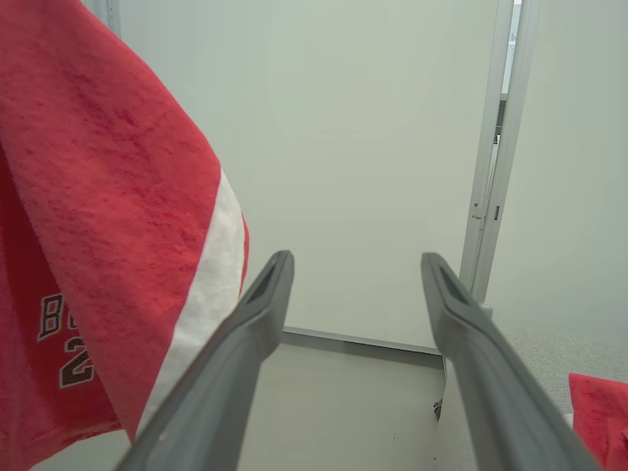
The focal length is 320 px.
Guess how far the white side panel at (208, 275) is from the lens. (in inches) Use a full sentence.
The camera sees the white side panel at (208, 275) at a depth of 6.7 inches.
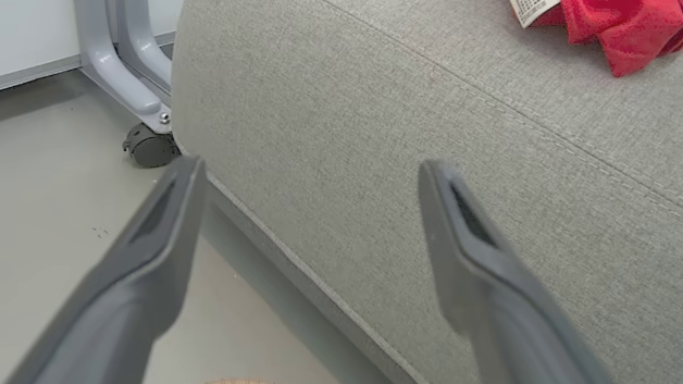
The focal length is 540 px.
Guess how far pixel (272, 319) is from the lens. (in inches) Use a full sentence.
The camera sees pixel (272, 319) at a depth of 22.2 inches.
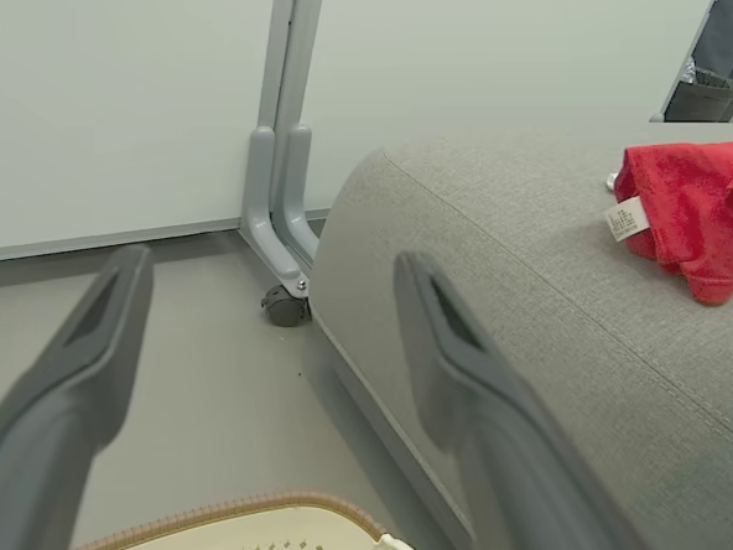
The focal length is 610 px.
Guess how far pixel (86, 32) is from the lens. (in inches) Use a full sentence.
The camera sees pixel (86, 32) at a depth of 26.4 inches.
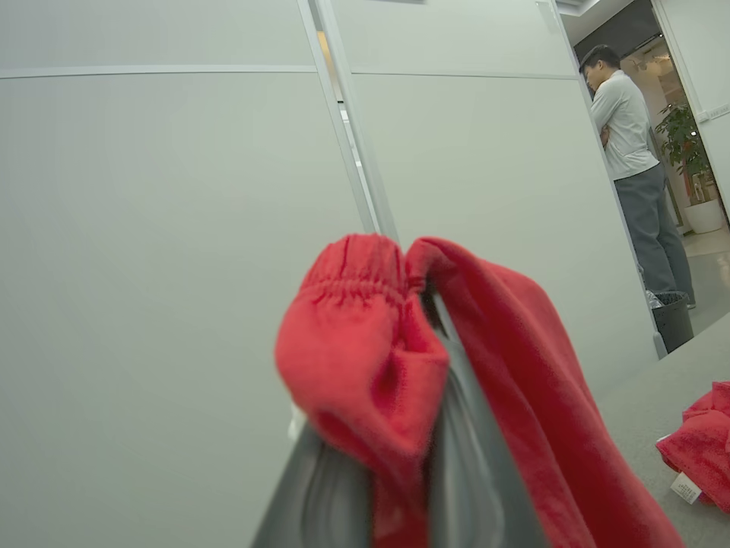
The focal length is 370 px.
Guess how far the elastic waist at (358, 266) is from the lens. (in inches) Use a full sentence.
The camera sees the elastic waist at (358, 266) at a depth of 3.2 inches.
